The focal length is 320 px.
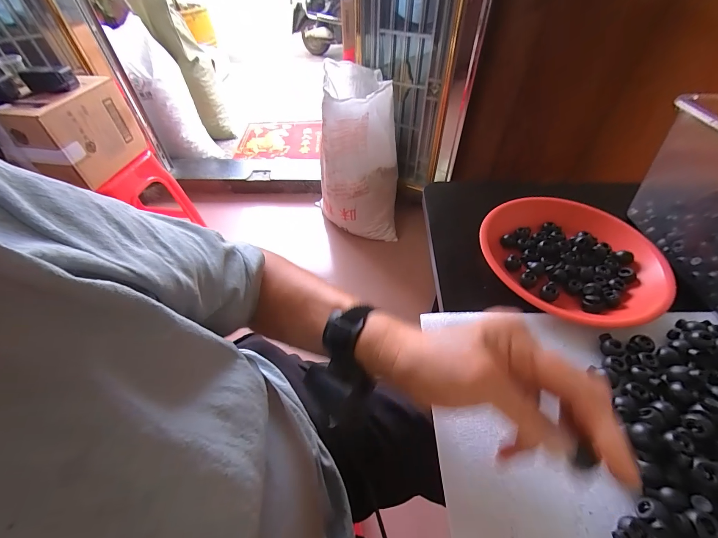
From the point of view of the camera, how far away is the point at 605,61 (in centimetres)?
119.6

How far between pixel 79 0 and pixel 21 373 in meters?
1.864

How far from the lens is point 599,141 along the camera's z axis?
137.4 centimetres

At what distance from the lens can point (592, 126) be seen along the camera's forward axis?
1.364 metres

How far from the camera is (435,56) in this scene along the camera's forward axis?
124.0cm

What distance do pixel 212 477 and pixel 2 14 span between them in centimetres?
191.6

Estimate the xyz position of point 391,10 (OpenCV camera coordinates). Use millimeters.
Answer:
(158, -1257, 1533)

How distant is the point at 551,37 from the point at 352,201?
0.980m

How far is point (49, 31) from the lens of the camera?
1.192 meters

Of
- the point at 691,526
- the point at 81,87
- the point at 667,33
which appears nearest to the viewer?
the point at 691,526

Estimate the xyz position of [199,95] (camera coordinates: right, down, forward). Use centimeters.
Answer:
(-96.5, -104.7, 190.3)

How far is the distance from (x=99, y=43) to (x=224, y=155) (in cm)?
76.9

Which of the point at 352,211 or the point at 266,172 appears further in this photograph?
the point at 266,172

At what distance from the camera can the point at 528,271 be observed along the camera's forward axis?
0.357 m

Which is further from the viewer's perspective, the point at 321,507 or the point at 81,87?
the point at 81,87

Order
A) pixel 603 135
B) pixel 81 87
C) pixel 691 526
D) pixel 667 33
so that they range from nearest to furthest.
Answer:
pixel 691 526
pixel 81 87
pixel 667 33
pixel 603 135

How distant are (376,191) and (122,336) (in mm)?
1220

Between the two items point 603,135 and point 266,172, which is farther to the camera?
point 266,172

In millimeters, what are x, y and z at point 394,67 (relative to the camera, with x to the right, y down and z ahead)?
(142, -801, 1252)

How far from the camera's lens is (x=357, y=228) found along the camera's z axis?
1.451 m

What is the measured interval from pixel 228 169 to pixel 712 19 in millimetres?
1975

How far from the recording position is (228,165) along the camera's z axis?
1.765m

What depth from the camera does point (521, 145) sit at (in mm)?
1584
